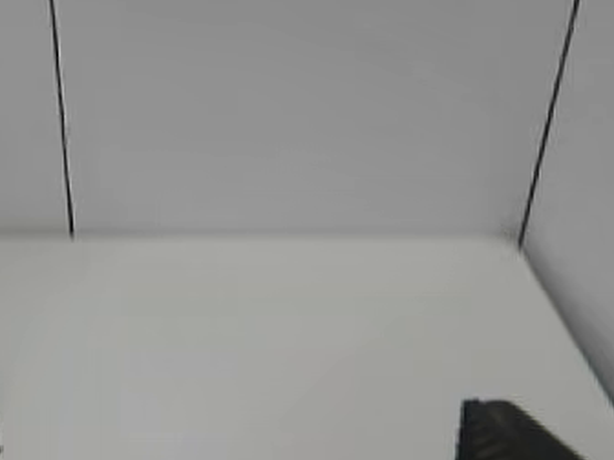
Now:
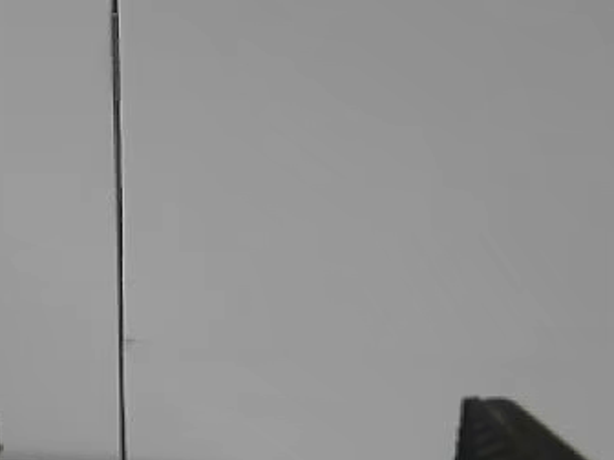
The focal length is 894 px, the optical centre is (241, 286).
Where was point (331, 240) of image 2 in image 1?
[241, 31]
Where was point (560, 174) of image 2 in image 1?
out of view
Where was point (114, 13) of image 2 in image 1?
out of view
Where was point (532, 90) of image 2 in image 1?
out of view
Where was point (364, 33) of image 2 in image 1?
out of view
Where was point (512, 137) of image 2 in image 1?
out of view
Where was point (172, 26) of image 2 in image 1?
out of view
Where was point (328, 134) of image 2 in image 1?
out of view
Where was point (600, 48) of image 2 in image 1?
out of view
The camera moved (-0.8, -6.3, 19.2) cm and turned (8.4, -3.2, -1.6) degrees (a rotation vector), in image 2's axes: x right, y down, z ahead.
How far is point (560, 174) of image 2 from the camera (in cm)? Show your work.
Match in image 1: out of view, so can't triangulate
Depth by eye: about 46.2 cm
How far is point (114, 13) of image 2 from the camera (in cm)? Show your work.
Match in image 1: out of view, so can't triangulate
Depth by eye: about 43.9 cm
